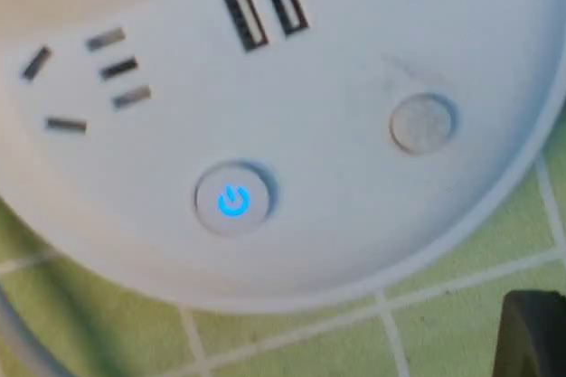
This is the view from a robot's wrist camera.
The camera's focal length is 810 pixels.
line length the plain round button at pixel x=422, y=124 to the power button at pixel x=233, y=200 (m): 0.042
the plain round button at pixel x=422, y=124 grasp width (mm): 14
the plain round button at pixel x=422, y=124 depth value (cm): 17.0
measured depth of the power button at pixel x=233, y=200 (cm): 16.9
